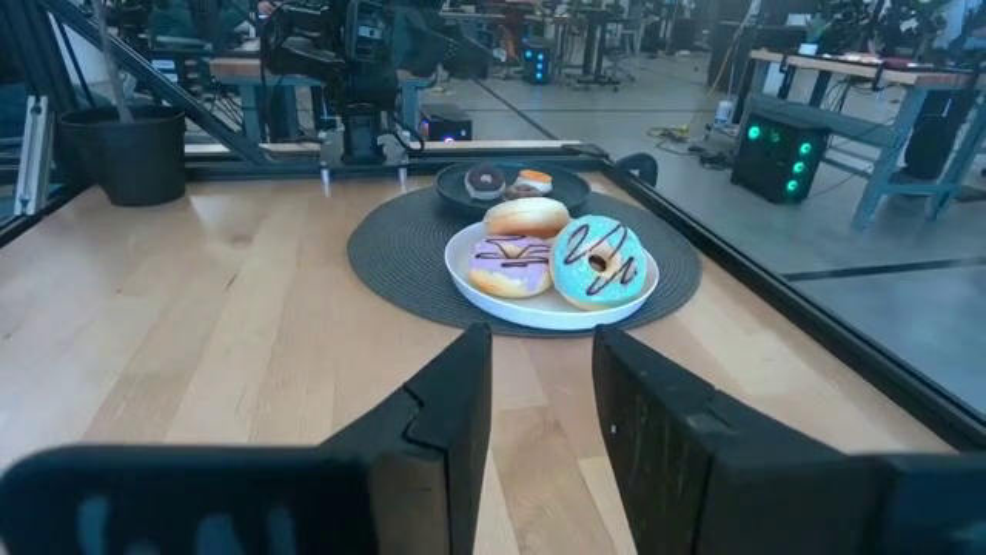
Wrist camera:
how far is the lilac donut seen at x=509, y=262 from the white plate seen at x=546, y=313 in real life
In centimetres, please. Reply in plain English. Somewhere around 6.6 centimeters.
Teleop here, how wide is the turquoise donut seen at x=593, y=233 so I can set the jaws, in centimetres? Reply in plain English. Best guess: 8.0 centimeters.
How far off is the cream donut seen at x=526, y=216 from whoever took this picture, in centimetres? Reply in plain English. It's roughly 47.3 centimeters from the lens.
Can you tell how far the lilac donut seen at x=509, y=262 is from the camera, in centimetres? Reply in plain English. About 43.0 centimeters.
